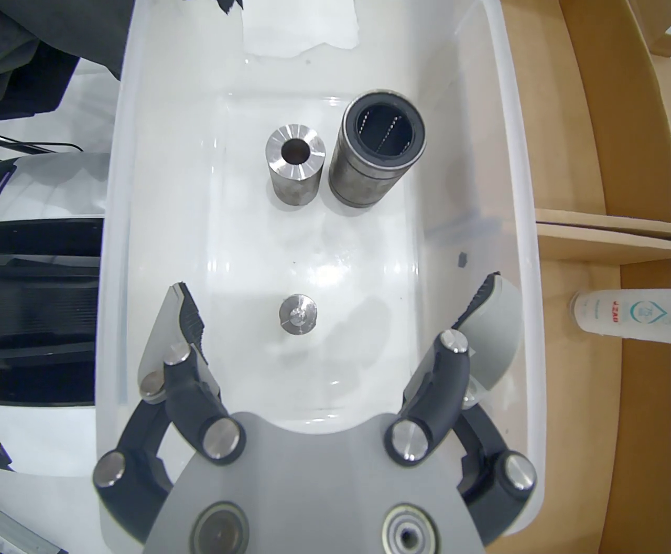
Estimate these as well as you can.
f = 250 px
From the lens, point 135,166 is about 104 mm away.
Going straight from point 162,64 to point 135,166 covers 72 mm.
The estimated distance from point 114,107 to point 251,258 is 961 mm.
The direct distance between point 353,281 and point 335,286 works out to 16 mm.
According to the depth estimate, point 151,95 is 119 mm from the camera.
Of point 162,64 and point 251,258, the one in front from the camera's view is point 162,64.
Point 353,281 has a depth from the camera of 206 mm.
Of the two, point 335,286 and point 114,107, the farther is point 114,107.
